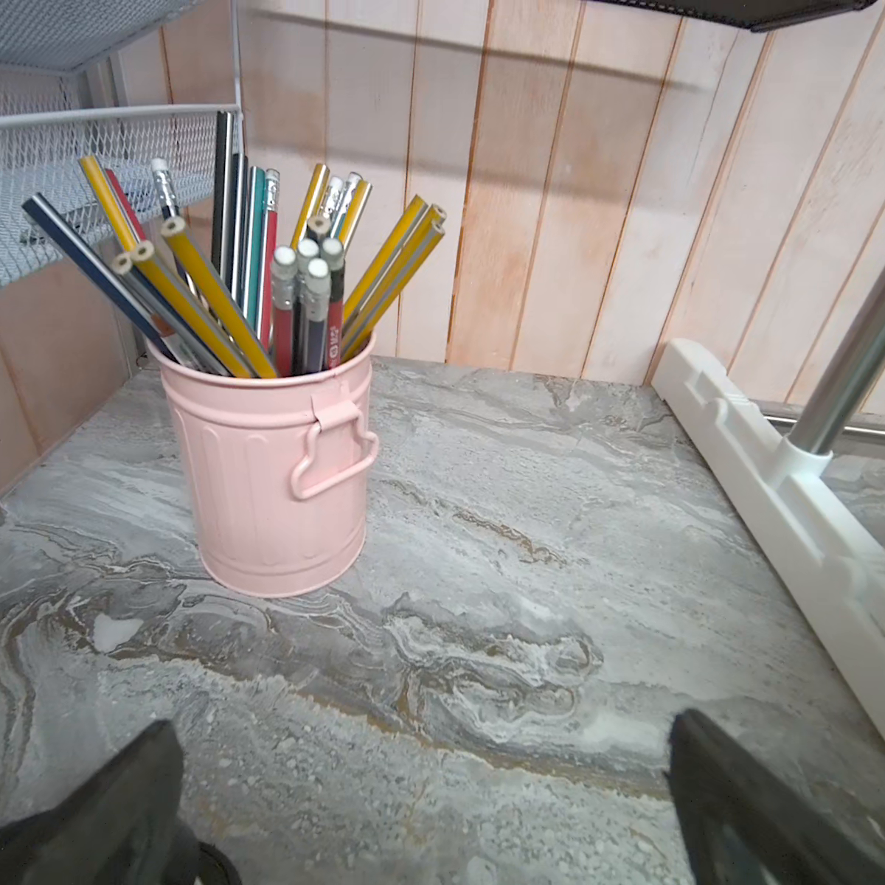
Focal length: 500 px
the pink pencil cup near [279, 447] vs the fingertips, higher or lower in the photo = Higher.
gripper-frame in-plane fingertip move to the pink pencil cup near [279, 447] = Left 2.3 inches; up 0.0 inches.
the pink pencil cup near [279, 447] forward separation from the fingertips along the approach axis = 4.6 inches.
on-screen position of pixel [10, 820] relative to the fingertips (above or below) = Below.
